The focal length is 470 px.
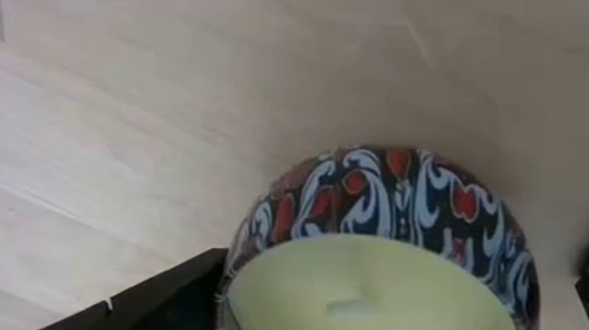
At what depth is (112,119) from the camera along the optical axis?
12.0cm

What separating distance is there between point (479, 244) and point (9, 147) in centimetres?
12.4

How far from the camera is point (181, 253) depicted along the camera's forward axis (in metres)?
0.136

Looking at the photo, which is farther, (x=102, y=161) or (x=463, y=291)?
(x=102, y=161)

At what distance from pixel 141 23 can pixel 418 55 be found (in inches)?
2.30

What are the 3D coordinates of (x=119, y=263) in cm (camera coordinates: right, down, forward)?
(-5.1, 3.0, 14.7)

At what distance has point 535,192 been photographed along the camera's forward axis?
0.093 metres

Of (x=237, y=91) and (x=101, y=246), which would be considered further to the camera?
(x=101, y=246)

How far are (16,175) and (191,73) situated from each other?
0.224 feet

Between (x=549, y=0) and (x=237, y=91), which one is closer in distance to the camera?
(x=549, y=0)

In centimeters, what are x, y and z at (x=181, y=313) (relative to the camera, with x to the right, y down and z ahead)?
(-1.9, 2.5, 8.2)

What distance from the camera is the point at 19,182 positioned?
0.467ft

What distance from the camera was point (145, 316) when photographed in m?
0.072

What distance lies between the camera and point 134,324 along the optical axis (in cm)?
7.0

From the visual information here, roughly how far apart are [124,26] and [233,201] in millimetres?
46

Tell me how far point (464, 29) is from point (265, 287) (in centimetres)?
6.1

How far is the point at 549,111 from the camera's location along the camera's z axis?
0.274ft

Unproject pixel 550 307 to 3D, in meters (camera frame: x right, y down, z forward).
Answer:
(0.063, 0.035, 0.105)

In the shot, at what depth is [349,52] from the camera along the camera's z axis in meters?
0.092

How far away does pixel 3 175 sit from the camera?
0.143m

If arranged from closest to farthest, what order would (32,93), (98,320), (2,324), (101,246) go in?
(98,320), (32,93), (101,246), (2,324)

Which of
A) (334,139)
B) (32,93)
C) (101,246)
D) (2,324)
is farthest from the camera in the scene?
(2,324)

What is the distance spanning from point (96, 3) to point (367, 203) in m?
0.072
